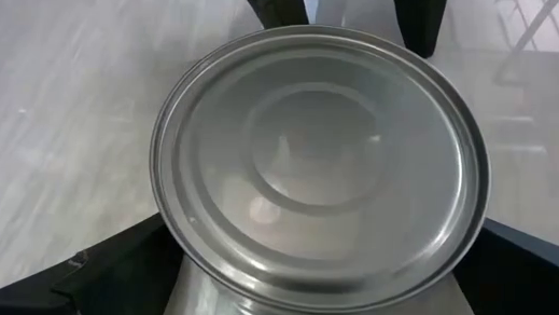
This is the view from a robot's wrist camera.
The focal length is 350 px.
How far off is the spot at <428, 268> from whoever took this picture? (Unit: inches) 3.0in
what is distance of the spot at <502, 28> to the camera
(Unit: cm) 17.2cm
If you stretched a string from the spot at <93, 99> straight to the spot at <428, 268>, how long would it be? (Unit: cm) 13.6cm
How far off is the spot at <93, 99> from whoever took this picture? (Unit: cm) 14.4cm
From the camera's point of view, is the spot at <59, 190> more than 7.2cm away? yep
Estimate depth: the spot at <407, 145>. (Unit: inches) 3.6in
